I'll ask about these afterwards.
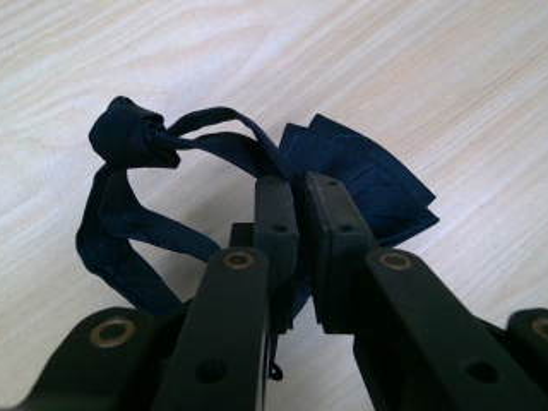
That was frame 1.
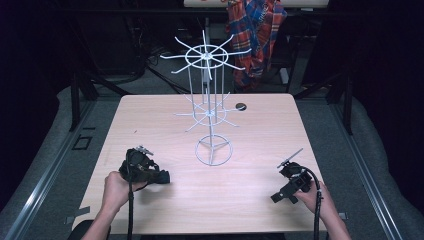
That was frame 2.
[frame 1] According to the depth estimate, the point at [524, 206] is 18.6 centimeters from the camera.
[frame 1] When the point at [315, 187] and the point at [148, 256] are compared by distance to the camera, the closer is the point at [315, 187].
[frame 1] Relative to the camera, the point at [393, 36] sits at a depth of 18.9 centimeters.
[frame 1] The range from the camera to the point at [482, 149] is 18.7 centimeters.
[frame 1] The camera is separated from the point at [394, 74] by 18.7 centimeters.
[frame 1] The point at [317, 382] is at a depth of 16.3 centimeters.
